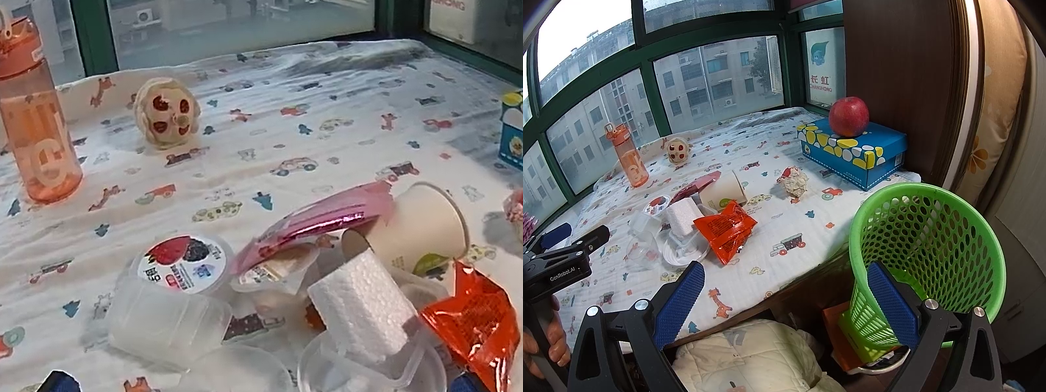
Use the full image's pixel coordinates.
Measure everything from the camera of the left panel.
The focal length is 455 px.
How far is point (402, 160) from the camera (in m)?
0.503
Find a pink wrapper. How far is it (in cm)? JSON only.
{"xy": [320, 219], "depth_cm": 32.5}
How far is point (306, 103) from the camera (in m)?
0.646
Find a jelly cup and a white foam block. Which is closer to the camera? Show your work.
Jelly cup: at (181, 263), depth ≈ 37.2 cm
White foam block: at (364, 311), depth ≈ 26.2 cm
Depths: 26.2 < 37.2
Closer to the camera: white foam block
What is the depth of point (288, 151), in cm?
53.4
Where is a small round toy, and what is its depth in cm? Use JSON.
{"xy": [169, 113], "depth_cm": 52.5}
